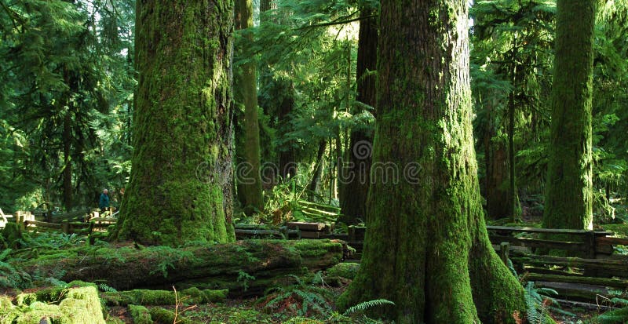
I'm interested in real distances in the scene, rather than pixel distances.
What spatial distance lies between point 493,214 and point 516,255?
1122 cm

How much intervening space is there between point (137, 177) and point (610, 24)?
1659 cm

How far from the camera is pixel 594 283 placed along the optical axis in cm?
698

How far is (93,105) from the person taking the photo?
2069 cm

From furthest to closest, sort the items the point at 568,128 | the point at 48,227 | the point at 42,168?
the point at 42,168 → the point at 48,227 → the point at 568,128

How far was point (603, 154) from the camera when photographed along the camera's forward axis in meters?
12.6

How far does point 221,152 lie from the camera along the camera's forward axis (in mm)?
6980

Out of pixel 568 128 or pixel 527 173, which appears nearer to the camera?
pixel 568 128

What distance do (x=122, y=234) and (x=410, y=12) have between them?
15.9ft

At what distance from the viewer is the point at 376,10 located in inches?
422

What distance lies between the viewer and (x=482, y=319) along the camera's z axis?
493 centimetres

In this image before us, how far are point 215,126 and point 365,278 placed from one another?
337 cm

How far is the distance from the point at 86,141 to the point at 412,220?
1962 centimetres

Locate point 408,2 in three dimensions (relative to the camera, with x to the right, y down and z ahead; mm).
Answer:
(1077, -1815, 5051)

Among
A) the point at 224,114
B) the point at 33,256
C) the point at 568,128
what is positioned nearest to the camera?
the point at 33,256

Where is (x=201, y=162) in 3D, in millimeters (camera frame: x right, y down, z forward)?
(-1683, 12, 6625)

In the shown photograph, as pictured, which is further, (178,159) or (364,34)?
(364,34)

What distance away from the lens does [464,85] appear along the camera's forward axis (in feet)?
16.8

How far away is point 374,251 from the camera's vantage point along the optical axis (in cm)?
508

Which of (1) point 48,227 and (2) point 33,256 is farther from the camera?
(1) point 48,227

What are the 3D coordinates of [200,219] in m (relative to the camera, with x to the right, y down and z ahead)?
(-1.65, 0.83, 6.45)

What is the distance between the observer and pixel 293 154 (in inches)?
902

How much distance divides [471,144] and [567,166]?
648 centimetres
